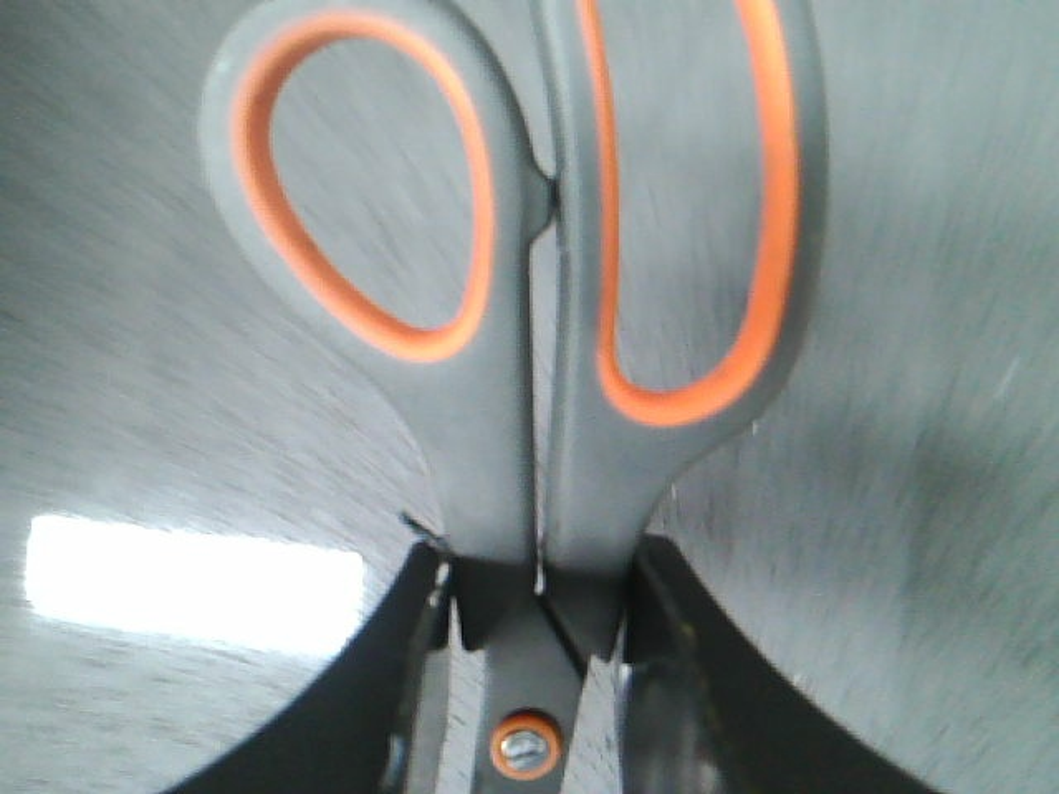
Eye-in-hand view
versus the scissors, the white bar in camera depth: farther
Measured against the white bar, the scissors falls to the right in the image.
